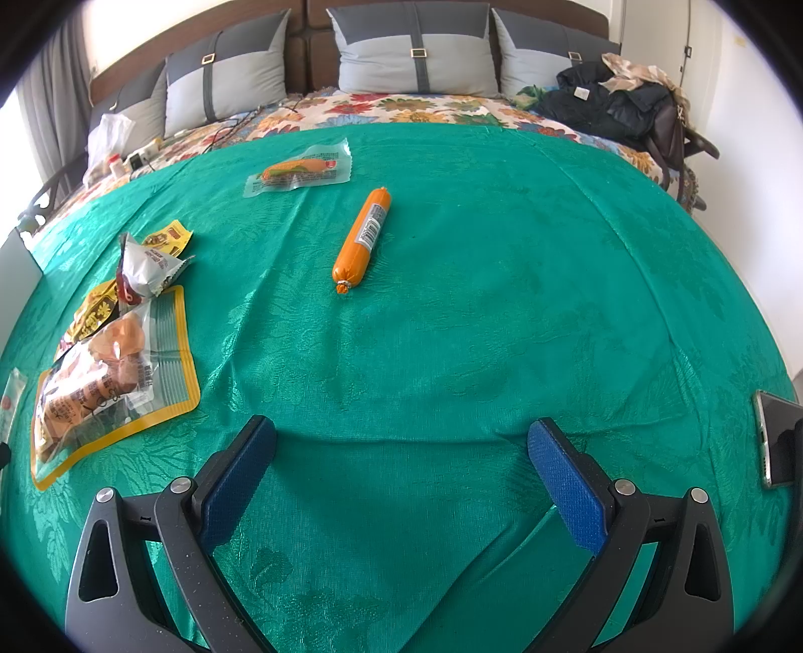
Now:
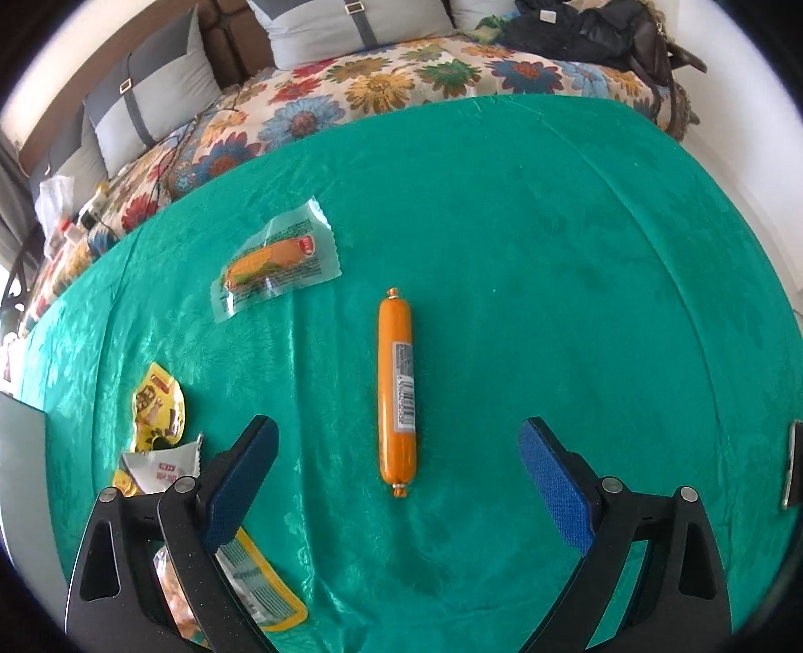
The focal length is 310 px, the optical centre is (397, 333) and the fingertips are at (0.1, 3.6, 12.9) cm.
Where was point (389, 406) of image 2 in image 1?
[355, 232]
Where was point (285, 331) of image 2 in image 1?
[294, 206]
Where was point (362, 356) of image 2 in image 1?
[345, 221]
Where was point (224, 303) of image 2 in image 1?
[255, 186]
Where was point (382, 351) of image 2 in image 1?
[362, 212]
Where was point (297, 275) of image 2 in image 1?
[317, 177]
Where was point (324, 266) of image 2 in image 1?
[339, 177]
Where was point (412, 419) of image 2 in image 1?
[371, 244]
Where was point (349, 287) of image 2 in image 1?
[352, 190]
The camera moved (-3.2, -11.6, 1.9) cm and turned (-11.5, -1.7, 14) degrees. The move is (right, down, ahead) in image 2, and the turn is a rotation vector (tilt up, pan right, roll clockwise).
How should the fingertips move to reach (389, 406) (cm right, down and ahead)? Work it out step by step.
Same point in image 1: (355, 232)
Lens distortion: small
With the camera's turn undone = (355, 232) rotated by (11.5, 1.7, -14) degrees = (328, 172)
Parallax in y = 172 - 406 = -234 px
Pixels from centre = 172 - 333 = -161 px
Depth = (focal length * move down - pixels from centre * move ahead) / parallax = (310 * (-11.6) - (-161) * 1.9) / (-234) = (-3596 - (-305.9)) / (-234) = -3290.1 / (-234) = 14.1 cm
Right of the camera = (x - centre x) * depth / focal length = (389 - 397) * 14.1 / 310 = -0.4 cm
Down from the camera = (y - centre y) * depth / focal length = (406 - 333) * 14.1 / 310 = 3.3 cm
From the fingertips = (right, down, depth) - fingertips = (-0.4, 3.3, 14.1) - (0.1, 3.6, 12.9) = (-0.5, -0.3, 1.2) cm
Would the fingertips close on that exact spot? maybe
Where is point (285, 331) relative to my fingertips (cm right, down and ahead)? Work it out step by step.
Same point in image 1: (294, 206)
Lens distortion: too large to triangulate
Depth ≈ 17.6 cm
Right of the camera ≈ -6.7 cm
Down from the camera ≈ -0.1 cm
From the fingertips = (right, down, depth) - fingertips = (-6.7, -0.1, 17.6) - (0.1, 3.6, 12.9) = (-6.8, -3.7, 4.7) cm
Would the fingertips close on that exact spot? no
